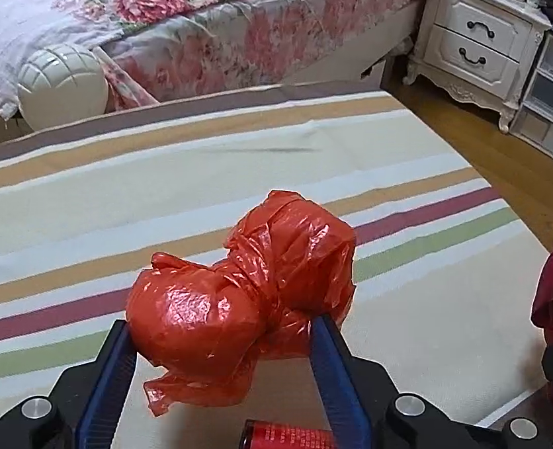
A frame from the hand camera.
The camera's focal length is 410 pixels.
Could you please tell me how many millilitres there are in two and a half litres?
There are 2,500 millilitres in two and a half litres.
how far is the spot at (505, 114) from the crumpled orange-red plastic bag at (243, 293) in real life
Give it in cm. Leave out the unit.
184.6
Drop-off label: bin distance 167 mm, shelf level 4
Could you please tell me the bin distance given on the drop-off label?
The bin distance on the label is 167 mm.
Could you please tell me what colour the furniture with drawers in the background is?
White or off-white.
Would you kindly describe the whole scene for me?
A crumpled plastic bag lies on a striped surface between the two dark fingers of a gripper. Behind it are floral bedding and a piece of furniture with drawers, with a brown floor visible to the right. Parts of other reddish objects show at the bottom and right edges.
How far away from the viewer does the spot at (276, 330) sit? Give it in cm. Leave out the unit.
11.3
between the crumpled orange-red plastic bag at (243, 293) and the spot at (435, 400) which is further from camera
spot at (435, 400)
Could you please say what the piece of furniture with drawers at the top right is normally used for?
It is normally used for storing things such as clothes or small household items.
Is the spot at (74, 227) nearer than 8 cm to the camera or not? Return a boolean.
false
